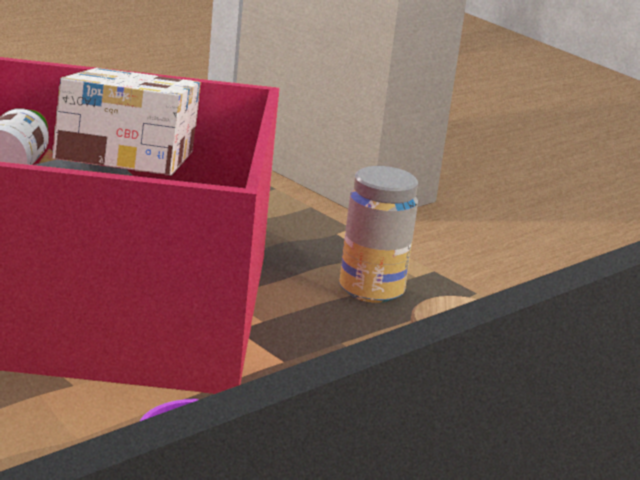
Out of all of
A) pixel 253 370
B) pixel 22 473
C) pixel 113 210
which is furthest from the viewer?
pixel 253 370

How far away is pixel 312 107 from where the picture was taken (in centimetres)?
309.3

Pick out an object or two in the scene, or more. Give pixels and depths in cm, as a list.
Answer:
- bottle (22,136): 103.9 cm

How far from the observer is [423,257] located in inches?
112.98

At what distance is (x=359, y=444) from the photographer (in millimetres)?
604

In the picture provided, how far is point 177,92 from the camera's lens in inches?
39.68

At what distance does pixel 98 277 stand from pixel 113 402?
0.314 feet

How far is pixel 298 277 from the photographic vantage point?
120.2 cm

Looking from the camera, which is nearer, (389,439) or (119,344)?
(389,439)

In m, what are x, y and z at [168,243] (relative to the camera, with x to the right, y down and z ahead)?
(-0.112, 0.003, 0.947)

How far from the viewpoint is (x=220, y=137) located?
3.866 feet

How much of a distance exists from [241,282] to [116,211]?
10.6 centimetres

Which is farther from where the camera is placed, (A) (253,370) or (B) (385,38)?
(B) (385,38)

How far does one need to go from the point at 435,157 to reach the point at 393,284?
6.472 feet

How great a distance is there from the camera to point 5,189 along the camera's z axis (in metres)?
0.934

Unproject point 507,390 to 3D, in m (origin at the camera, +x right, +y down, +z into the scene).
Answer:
(0.099, 0.079, 0.679)

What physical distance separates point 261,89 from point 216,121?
0.170ft

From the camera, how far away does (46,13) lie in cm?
439.5
